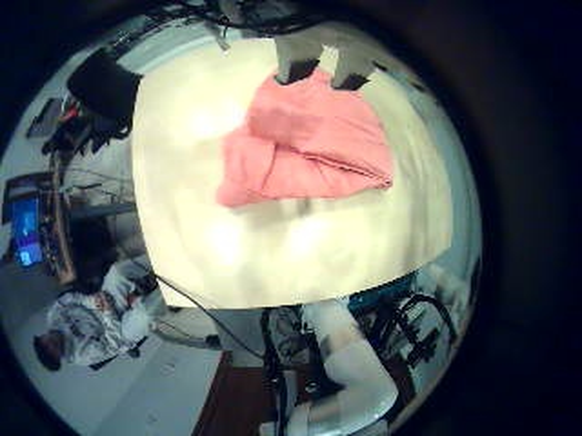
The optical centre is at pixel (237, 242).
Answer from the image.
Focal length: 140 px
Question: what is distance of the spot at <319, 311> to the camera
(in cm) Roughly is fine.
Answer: 26 centimetres.

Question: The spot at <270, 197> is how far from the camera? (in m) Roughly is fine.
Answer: 0.18 metres.

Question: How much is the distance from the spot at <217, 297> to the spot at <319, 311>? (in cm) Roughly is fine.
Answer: 24 centimetres.

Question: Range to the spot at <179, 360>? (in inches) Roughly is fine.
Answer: 47 inches.

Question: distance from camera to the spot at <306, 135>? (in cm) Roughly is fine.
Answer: 16 centimetres.

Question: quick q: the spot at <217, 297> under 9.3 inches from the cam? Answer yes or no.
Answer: No.

